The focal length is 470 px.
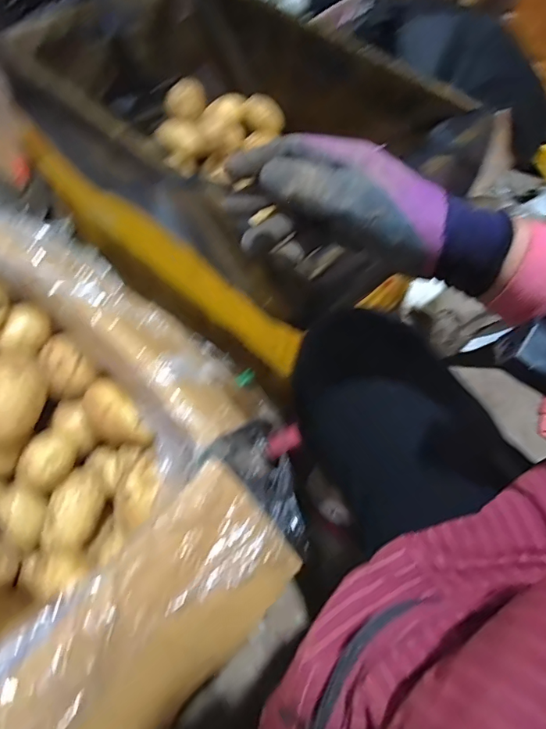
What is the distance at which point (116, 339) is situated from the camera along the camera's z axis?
19.27 inches

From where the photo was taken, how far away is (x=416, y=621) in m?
0.321

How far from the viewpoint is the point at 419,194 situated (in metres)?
0.282

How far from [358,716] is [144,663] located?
19.5 centimetres

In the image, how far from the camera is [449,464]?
0.408 meters

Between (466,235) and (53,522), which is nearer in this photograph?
(466,235)

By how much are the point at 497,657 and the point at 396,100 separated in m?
0.714

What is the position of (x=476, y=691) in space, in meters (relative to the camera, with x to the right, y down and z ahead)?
(0.089, 0.143, 0.222)

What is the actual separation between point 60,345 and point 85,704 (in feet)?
1.219

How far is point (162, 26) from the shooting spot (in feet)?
2.598

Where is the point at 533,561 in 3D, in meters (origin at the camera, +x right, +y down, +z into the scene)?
(0.193, 0.145, 0.371)

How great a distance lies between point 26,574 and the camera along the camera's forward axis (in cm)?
53.5

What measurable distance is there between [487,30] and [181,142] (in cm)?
71.4

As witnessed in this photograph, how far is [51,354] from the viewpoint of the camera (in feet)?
1.882

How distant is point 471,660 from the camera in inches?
9.39

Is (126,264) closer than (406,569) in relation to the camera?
No

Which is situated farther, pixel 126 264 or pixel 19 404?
pixel 126 264

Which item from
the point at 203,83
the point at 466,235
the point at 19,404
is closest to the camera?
the point at 466,235

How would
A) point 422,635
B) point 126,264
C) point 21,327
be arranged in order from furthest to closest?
point 126,264 > point 21,327 > point 422,635

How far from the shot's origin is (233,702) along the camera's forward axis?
2.192 ft

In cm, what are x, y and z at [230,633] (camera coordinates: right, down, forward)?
(-4.0, 24.8, 45.6)

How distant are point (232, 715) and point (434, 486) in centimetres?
47.6

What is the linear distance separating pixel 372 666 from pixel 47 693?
0.769 ft
